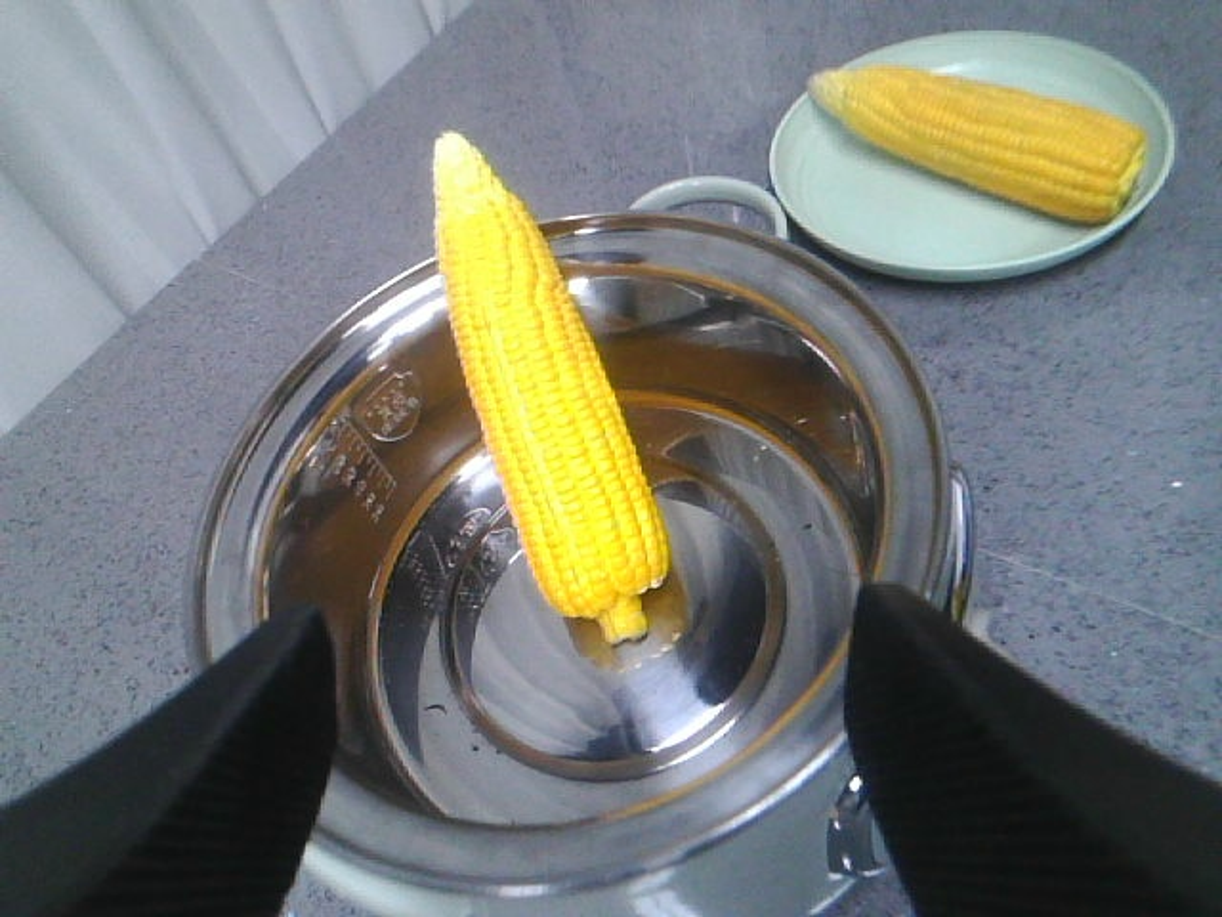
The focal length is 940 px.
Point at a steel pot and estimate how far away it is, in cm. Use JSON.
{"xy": [921, 440], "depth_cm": 27.2}
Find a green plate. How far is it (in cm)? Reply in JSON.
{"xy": [919, 220], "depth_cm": 50.2}
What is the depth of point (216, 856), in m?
0.082
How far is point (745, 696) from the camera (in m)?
0.347
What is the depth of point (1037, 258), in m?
0.439
